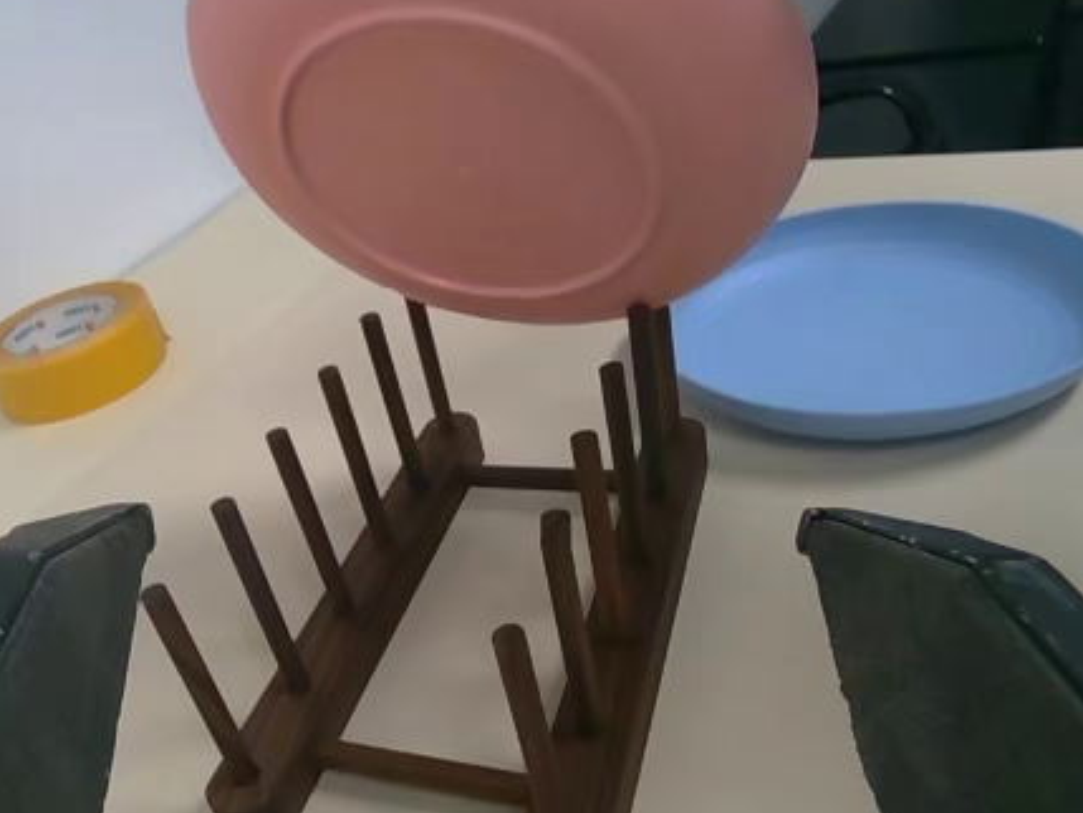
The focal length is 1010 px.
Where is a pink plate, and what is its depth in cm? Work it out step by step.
Location: (531, 114)
Edge pixels: (198, 83), (814, 83)
Apparent span = 814 − 198 = 616 px
Actual span ≈ 16.6 cm
Distance = focal length × actual span / apparent span = 1010 × 16.6 / 616 = 27.2 cm
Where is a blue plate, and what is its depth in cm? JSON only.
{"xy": [872, 321], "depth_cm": 43.9}
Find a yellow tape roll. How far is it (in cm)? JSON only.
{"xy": [76, 349], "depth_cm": 55.8}
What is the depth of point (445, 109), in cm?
26.5
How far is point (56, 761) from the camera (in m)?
0.074
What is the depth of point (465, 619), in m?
0.351
